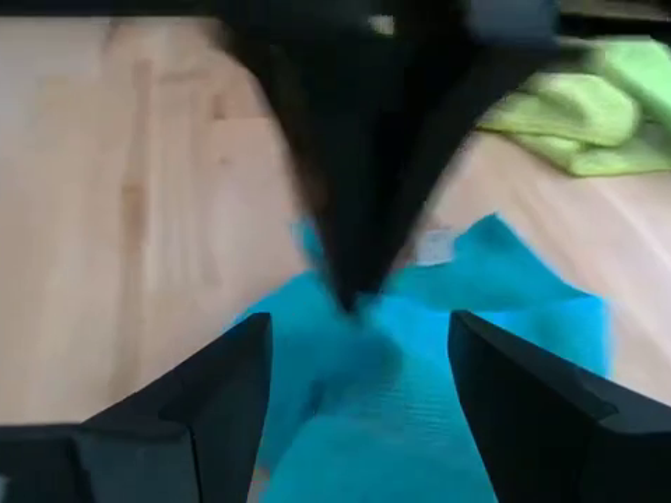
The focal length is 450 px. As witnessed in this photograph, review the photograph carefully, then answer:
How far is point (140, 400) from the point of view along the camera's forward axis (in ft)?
0.207

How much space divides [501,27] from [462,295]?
0.176m

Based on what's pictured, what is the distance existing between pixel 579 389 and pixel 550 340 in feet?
0.609

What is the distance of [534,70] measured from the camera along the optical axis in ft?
0.336

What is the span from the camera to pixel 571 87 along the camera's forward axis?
0.365 m

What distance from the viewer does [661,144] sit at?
1.228ft

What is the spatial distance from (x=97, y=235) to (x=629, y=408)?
0.855 ft

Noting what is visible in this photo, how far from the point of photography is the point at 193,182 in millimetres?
292

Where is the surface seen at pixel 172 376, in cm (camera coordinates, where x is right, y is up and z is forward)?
(-2.6, -2.0, 7.1)

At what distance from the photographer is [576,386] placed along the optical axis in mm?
69

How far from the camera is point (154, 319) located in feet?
0.727

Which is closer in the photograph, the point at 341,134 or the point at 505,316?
the point at 341,134

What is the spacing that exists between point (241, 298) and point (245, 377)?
161 millimetres

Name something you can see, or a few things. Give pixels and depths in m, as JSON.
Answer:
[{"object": "raised cloth", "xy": [427, 405], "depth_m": 0.206}]

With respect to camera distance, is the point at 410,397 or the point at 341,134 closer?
the point at 341,134

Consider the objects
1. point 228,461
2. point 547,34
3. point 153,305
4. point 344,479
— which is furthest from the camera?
point 153,305

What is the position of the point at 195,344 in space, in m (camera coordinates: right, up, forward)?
(-0.068, -0.045, 0.216)

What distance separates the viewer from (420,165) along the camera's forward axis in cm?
12.2
